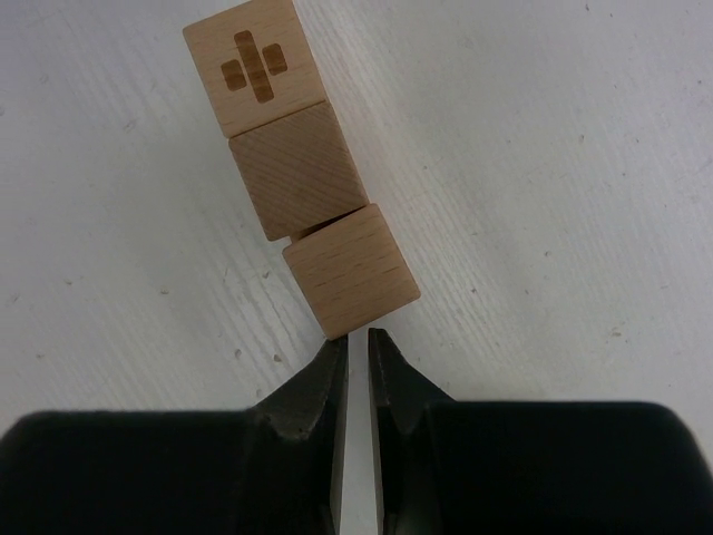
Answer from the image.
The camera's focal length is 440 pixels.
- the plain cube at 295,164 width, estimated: 1.1 in
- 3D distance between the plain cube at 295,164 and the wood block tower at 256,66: 1.0 in
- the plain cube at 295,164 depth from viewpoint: 4.6 in
